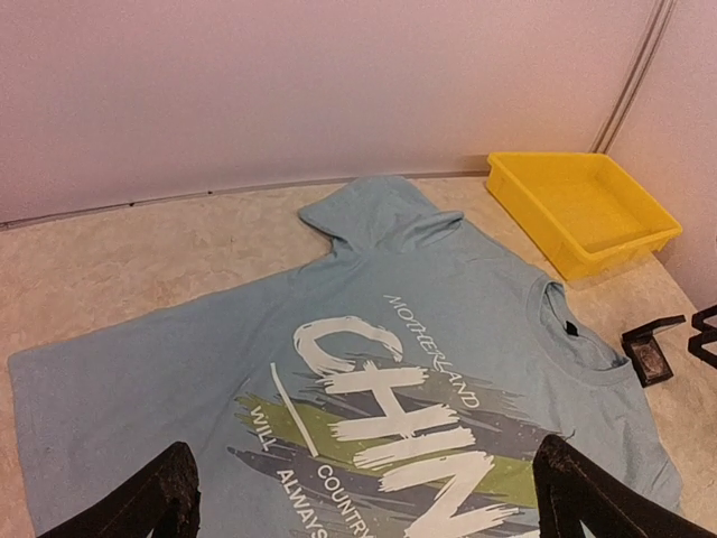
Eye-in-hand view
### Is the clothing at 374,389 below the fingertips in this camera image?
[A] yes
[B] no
[B] no

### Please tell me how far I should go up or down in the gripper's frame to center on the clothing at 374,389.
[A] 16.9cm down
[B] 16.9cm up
[A] 16.9cm down

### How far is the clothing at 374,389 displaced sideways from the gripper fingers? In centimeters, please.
1.4cm right

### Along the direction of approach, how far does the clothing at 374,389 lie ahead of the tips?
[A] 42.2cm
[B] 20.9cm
[B] 20.9cm

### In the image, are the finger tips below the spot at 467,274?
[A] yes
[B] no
[A] yes

